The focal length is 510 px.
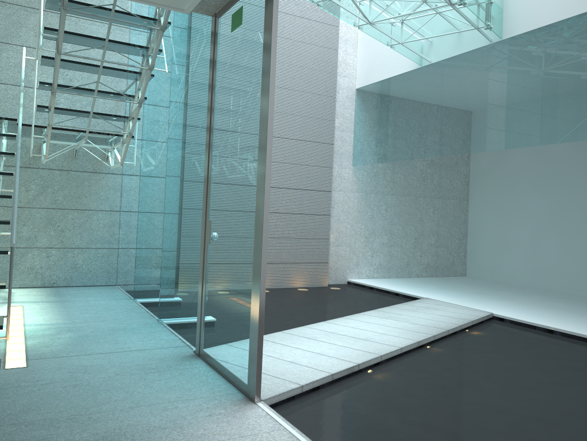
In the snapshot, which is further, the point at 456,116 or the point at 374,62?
the point at 374,62

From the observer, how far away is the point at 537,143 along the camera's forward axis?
15.0 ft

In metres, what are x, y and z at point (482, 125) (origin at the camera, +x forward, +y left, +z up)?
(5.11, -1.91, 0.78)

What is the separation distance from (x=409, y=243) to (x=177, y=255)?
15.7 feet

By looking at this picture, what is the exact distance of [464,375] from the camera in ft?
10.0

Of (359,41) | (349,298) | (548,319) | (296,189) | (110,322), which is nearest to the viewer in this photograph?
(110,322)

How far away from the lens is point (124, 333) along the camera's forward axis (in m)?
3.45

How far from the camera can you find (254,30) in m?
2.53

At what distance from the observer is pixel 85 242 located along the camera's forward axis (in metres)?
5.38

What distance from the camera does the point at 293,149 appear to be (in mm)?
6391

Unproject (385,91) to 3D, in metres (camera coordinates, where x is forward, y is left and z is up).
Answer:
(6.51, -1.18, 1.42)

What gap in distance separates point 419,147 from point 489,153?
8.20 ft

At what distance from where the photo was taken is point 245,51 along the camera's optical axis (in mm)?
2616

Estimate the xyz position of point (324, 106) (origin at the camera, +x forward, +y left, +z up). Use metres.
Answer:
(6.62, -0.41, 1.25)

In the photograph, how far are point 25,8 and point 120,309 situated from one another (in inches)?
126

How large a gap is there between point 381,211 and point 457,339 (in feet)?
11.3

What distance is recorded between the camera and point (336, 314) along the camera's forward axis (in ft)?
15.6

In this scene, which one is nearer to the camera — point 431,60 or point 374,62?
point 431,60

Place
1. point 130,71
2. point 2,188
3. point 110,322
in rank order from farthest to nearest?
point 2,188, point 130,71, point 110,322

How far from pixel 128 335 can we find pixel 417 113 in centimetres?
409

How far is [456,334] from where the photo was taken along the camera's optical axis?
415cm

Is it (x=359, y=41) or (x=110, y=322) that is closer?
(x=110, y=322)

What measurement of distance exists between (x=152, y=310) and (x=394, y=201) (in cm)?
434
